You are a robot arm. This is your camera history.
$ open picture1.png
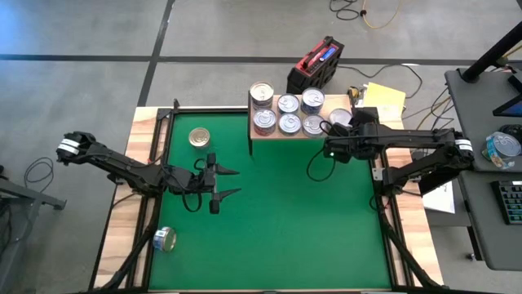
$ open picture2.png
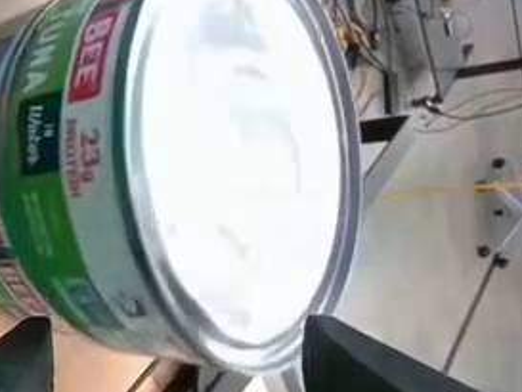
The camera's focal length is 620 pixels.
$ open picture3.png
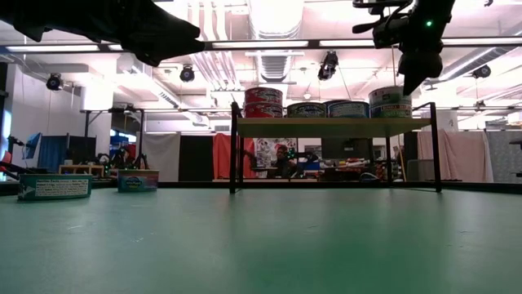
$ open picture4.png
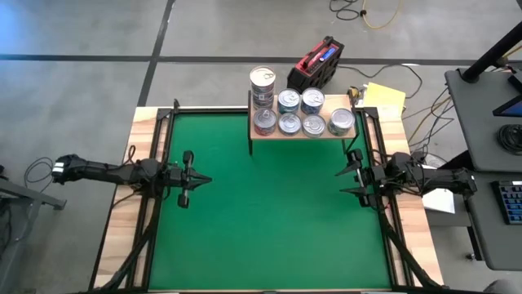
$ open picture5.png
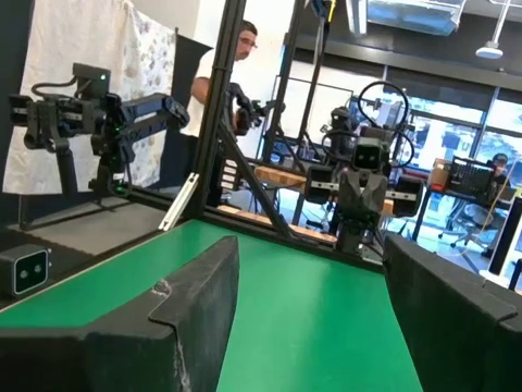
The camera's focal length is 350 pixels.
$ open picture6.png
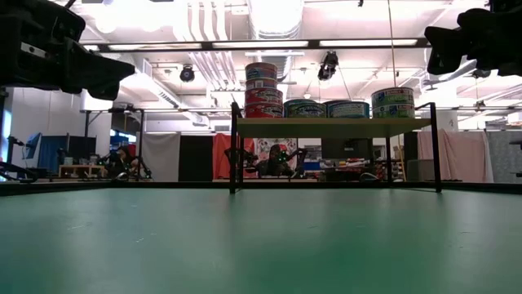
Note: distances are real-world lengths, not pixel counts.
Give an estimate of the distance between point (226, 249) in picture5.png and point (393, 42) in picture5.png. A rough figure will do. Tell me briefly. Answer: Looks like 470 cm.
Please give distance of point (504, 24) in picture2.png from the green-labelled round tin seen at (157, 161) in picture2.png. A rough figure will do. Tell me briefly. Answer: My estimate is 395 cm.
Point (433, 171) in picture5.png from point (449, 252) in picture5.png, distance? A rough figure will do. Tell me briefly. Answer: Close to 86 cm.
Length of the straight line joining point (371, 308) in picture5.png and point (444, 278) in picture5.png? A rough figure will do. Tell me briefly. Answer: Looks like 54 cm.
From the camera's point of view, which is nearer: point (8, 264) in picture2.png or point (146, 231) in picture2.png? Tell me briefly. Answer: Pretty sure it's point (146, 231) in picture2.png.
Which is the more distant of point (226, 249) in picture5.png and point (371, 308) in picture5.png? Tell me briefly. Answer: Point (371, 308) in picture5.png is further away.
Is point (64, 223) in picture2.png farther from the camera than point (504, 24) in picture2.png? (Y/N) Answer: N
